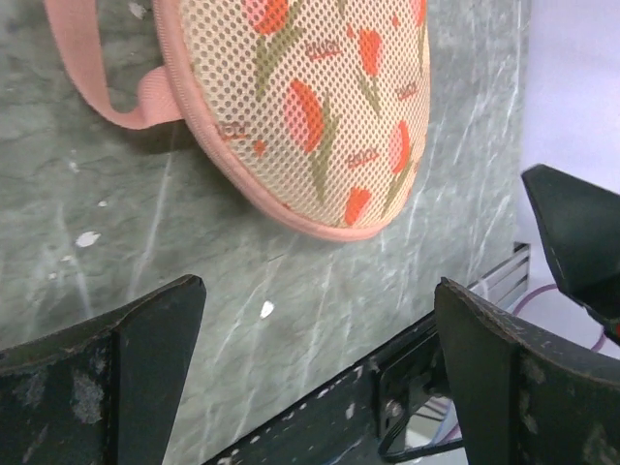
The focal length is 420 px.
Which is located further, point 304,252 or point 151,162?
point 304,252

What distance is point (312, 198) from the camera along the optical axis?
0.619ft

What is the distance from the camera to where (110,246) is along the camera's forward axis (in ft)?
0.59

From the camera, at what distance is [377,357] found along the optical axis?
0.34 metres

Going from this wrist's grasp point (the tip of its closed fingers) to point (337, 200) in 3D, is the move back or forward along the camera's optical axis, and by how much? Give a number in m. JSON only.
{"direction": "forward", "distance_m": 0.050}

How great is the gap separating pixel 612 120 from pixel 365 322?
426mm

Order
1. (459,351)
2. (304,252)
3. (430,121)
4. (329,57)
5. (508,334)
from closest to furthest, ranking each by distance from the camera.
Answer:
(508,334)
(459,351)
(329,57)
(304,252)
(430,121)

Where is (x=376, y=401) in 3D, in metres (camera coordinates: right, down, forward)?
(0.055, 0.139, 0.338)

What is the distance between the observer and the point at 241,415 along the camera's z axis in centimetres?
24.3

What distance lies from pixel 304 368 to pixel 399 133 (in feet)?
0.53

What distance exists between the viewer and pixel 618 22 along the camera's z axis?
0.47 meters

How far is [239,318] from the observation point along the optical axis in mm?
233

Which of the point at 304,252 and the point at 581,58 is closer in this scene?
the point at 304,252

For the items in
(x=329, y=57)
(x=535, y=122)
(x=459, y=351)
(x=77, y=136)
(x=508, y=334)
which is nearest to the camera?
(x=508, y=334)

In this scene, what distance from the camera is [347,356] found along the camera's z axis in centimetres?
30.9

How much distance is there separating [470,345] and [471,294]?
0.02 metres

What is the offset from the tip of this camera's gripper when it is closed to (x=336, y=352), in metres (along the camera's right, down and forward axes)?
(0.017, 0.068, 0.150)

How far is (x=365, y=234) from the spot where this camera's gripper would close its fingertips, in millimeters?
86

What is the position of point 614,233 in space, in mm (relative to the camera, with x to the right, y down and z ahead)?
(169, 1, 221)

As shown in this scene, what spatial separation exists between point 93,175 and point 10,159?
0.089 ft

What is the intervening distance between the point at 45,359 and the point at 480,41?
0.44m

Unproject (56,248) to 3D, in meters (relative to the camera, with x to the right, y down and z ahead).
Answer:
(-0.097, 0.006, 0.165)

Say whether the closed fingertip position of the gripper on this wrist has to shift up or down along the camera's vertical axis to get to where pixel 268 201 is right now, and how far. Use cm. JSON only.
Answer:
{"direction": "up", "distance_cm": 3.1}

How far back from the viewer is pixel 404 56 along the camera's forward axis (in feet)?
0.76

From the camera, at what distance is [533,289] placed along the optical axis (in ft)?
2.02

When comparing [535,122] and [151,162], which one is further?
[535,122]

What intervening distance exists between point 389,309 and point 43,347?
11.29 inches
